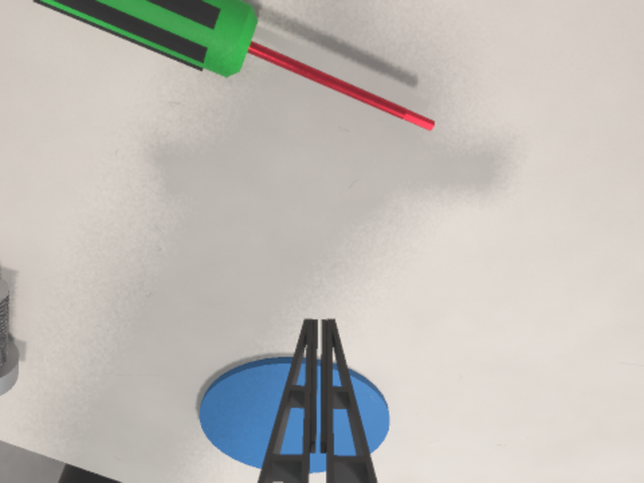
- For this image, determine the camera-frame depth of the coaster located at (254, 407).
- 27.1 centimetres
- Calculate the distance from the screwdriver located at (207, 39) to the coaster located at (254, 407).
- 18.9 centimetres
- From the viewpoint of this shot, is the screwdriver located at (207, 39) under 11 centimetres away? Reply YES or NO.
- NO
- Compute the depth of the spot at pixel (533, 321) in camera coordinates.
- 23.7 centimetres
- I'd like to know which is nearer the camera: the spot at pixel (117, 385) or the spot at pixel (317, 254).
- the spot at pixel (317, 254)
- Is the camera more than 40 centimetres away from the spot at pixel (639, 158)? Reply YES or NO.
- NO
